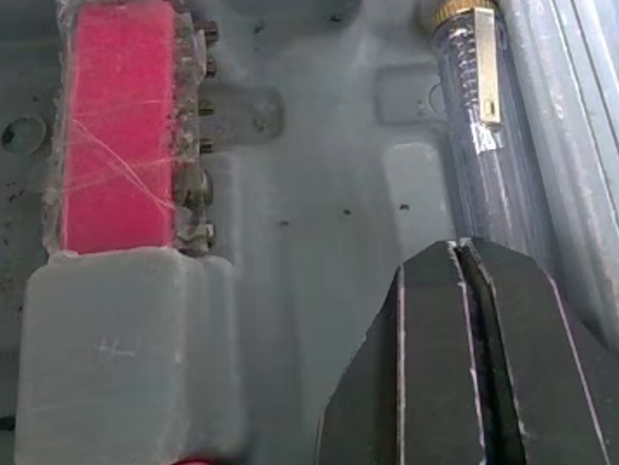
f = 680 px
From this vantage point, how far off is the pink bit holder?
11.3 cm
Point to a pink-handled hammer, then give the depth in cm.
not in this picture
